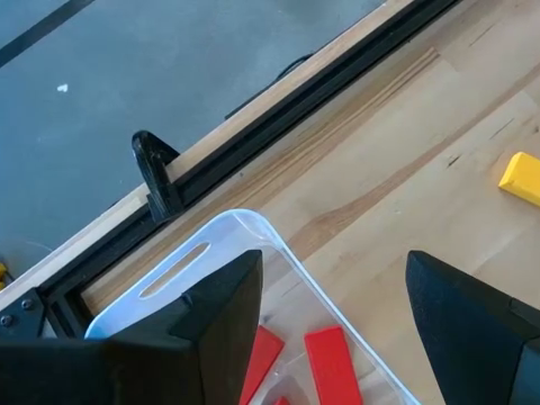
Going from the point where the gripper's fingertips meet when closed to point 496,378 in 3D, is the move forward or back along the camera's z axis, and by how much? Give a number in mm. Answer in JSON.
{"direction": "back", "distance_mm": 45}

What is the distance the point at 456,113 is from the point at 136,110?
4.275 feet

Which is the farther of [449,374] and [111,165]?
[111,165]

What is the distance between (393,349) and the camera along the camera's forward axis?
0.267 metres

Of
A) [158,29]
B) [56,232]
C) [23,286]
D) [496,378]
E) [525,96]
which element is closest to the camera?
[496,378]

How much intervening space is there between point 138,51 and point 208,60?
0.932 ft

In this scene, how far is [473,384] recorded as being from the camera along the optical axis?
7.1cm

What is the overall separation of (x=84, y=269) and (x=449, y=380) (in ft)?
0.989

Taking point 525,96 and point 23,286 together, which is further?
point 23,286

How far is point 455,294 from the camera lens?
7.6 centimetres

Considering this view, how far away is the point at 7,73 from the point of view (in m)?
1.540

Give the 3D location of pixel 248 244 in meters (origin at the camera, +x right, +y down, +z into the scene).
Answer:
(-0.017, 0.035, 0.304)

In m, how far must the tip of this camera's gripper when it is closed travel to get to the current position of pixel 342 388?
0.185

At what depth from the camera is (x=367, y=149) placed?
304mm

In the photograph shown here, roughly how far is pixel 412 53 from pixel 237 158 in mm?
181

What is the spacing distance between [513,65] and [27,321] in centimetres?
45.2

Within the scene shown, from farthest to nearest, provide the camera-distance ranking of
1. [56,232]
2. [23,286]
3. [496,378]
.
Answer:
[56,232] > [23,286] > [496,378]

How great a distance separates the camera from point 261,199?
0.312 meters

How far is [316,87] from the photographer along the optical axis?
0.308m

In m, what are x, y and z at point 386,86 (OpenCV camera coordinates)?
(0.103, -0.103, 0.312)

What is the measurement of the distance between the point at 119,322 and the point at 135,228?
0.088 m

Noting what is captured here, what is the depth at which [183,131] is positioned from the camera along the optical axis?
1346 mm

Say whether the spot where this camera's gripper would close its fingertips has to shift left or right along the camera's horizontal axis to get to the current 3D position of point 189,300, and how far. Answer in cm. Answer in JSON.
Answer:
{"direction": "left", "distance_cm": 3.7}

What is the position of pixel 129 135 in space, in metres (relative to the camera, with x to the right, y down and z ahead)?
(-0.504, -0.243, 1.381)

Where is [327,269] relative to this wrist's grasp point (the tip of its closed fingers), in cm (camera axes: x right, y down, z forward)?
(2.6, 3.4, 18.2)

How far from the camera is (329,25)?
133.2cm
